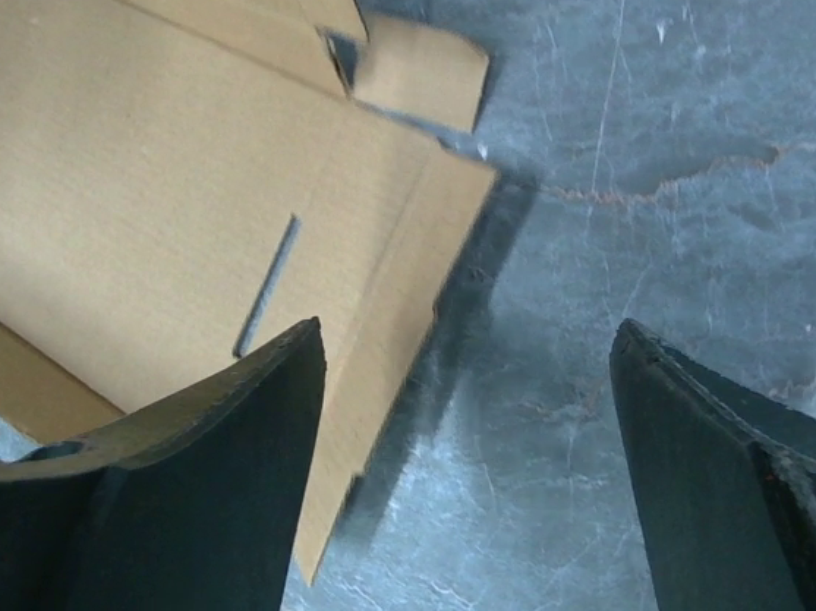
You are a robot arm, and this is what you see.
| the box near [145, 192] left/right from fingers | 11.1cm left |
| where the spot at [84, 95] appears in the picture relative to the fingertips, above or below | above |
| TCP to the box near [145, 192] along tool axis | 7.4cm |
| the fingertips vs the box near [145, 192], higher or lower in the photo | lower |
